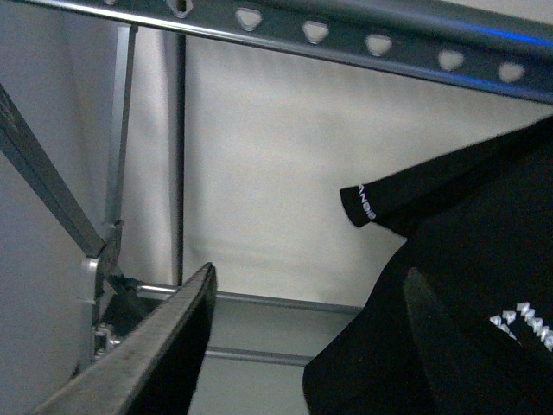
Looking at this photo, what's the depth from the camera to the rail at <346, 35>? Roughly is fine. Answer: 0.26m
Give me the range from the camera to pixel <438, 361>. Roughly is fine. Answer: 0.08m
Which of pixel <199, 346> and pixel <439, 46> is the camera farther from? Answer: pixel <439, 46>
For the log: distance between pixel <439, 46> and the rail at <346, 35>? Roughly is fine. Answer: 0.07m
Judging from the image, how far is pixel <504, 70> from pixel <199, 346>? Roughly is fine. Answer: 0.32m
